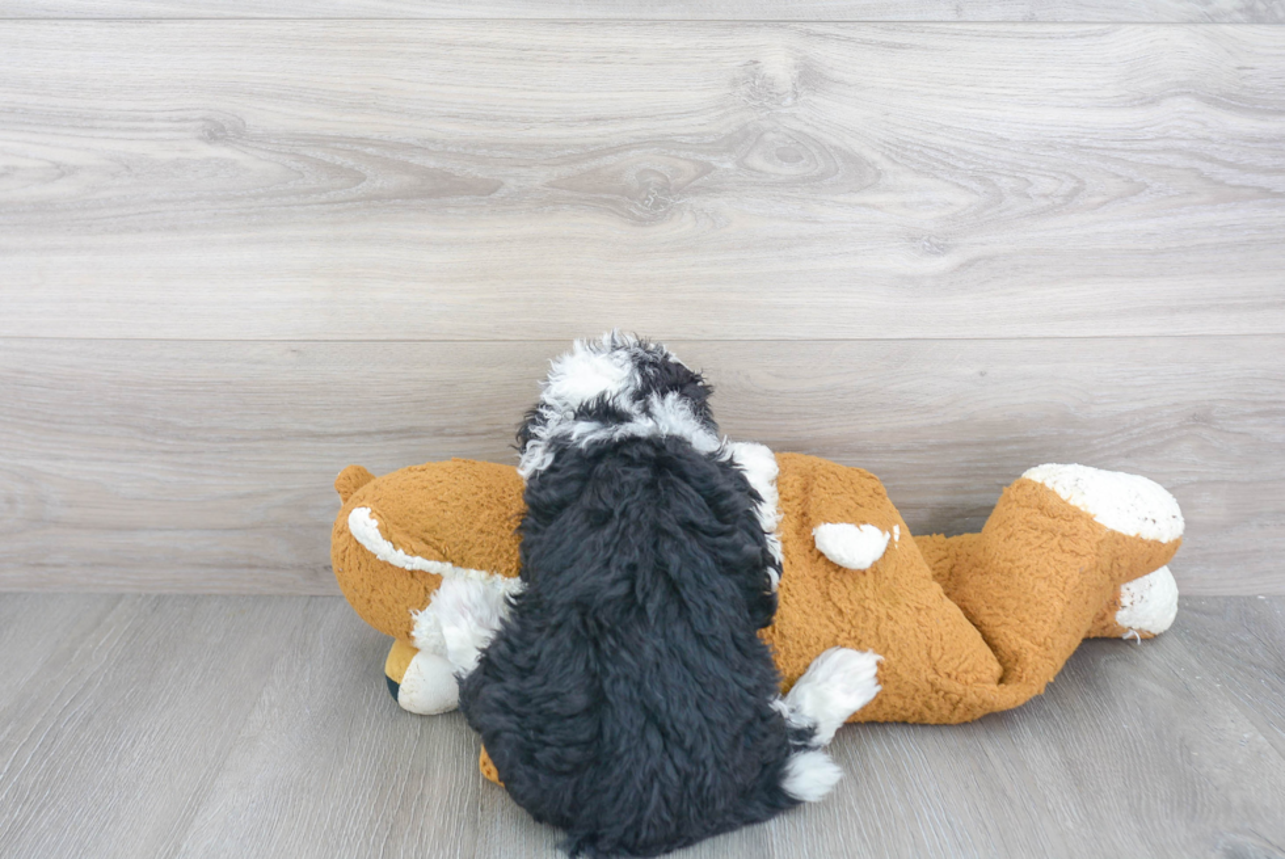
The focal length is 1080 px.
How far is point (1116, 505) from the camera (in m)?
0.653
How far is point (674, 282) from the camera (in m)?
0.698
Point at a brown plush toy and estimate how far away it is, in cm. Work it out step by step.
Location: (830, 576)
Endpoints: (332, 556), (1171, 589)
Span in the image = sqrt((1171 - 332)^2 + (589 - 556)^2) = 840 px
Actual span ≈ 49.0 cm
Distance = focal length * actual span / span in the image = 1080 * 49.0 / 840 = 63.0 cm
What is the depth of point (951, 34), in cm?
67.0
